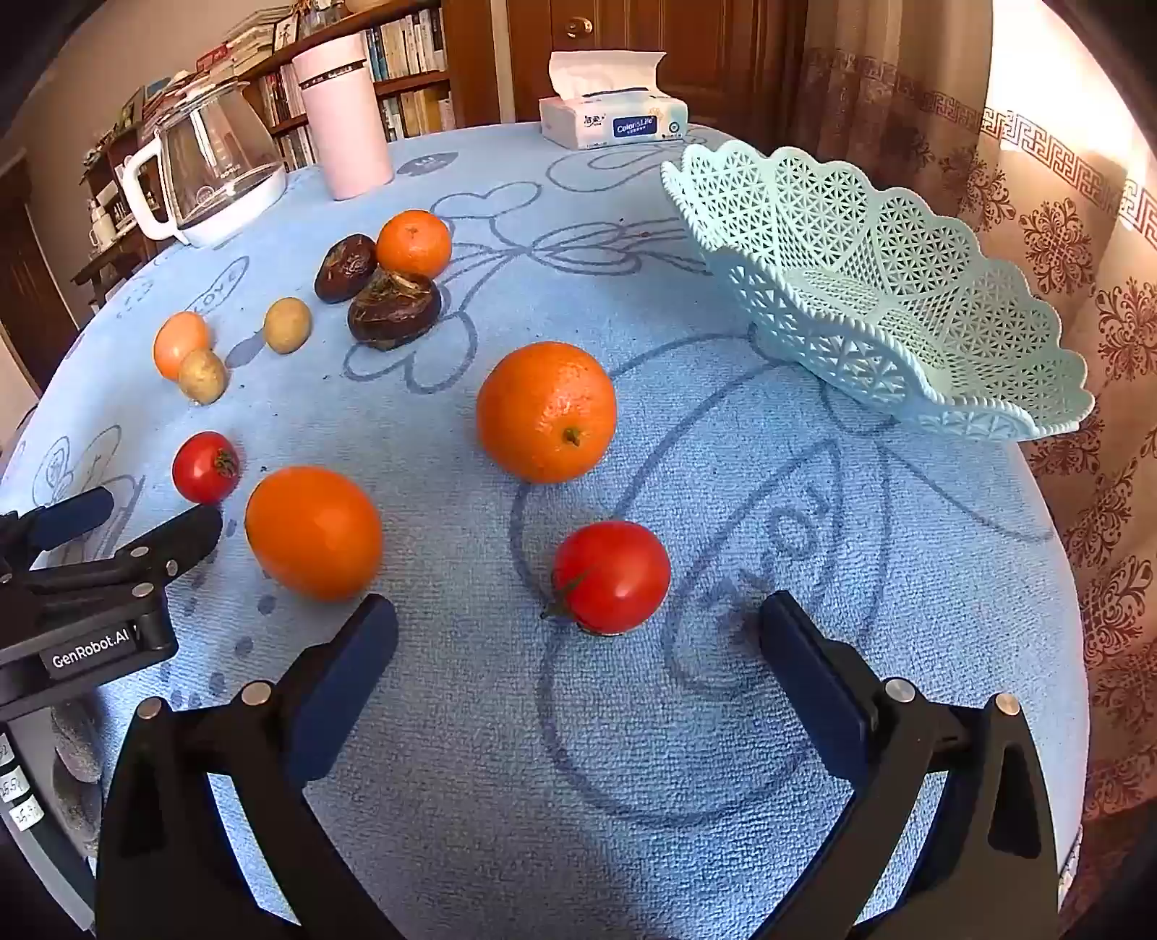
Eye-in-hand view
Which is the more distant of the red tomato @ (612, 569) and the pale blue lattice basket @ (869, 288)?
The pale blue lattice basket.
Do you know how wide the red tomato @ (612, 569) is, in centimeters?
Approximately 3 centimeters.
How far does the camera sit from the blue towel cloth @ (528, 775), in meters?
Depth: 0.08 meters.
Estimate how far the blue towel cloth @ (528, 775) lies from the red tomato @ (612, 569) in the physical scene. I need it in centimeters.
Roughly 5 centimeters.
